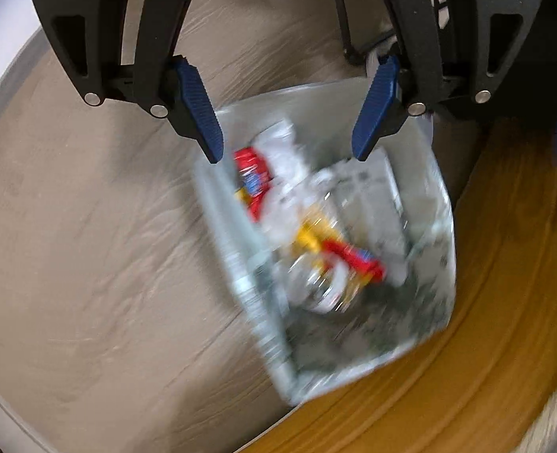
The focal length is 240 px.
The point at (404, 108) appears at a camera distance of 71 millimetres.
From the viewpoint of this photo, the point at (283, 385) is 191 millimetres away.
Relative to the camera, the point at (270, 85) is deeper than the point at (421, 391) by 163 millimetres.
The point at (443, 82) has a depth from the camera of 57 millimetres.
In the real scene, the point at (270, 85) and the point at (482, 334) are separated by 465 millimetres, point to point.
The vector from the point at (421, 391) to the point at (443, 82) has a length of 294 millimetres.
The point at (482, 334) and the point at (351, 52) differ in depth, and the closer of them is the point at (482, 334).
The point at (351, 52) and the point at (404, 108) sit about 419 millimetres from each other.
